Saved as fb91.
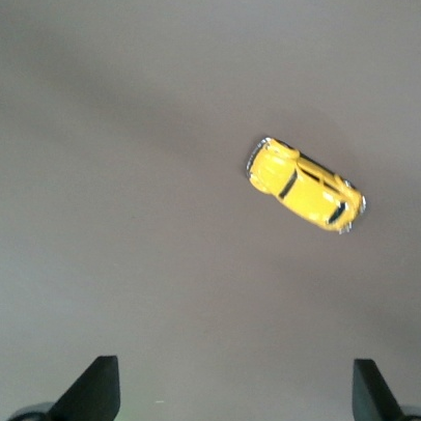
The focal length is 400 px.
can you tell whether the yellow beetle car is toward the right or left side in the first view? right
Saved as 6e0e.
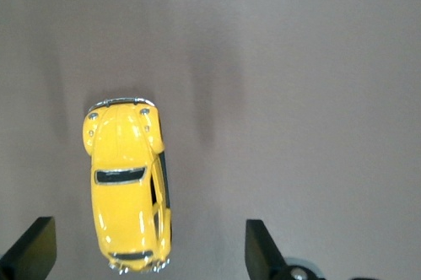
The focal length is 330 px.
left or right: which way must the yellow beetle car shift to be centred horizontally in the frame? right
